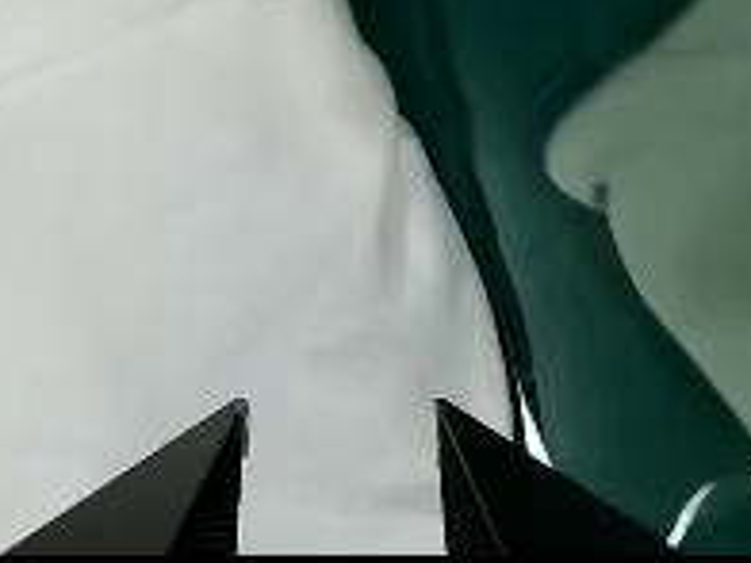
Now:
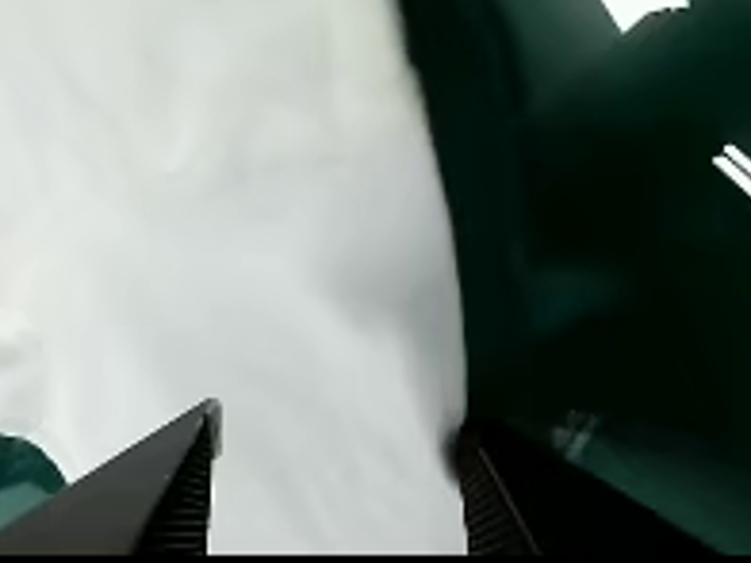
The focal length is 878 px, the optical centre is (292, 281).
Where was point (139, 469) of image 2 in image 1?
on the gripper
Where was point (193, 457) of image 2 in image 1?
on the gripper
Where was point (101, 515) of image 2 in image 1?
on the gripper
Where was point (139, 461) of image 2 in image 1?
on the gripper
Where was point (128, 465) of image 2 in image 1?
on the gripper
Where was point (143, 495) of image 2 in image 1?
on the gripper
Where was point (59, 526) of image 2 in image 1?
on the gripper
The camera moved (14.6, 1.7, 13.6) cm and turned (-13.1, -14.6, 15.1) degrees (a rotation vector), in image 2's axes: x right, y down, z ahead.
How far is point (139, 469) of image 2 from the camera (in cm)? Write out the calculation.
Same point in image 1: it moves with the camera, so can't triangulate
Depth ~ 15.7 cm
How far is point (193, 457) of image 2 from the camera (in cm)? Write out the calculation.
Same point in image 1: it moves with the camera, so can't triangulate
Depth ~ 17.4 cm
